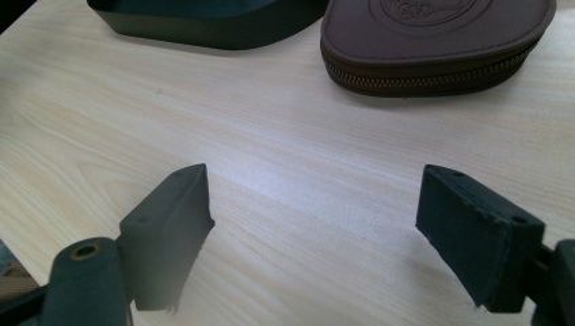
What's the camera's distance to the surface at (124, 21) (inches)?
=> 10.7 inches
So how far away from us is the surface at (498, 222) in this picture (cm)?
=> 6.4 centimeters
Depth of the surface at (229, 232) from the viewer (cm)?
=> 15.6 centimeters
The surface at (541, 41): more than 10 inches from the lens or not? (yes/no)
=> No
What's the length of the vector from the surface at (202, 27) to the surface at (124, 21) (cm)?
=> 10.7 centimeters
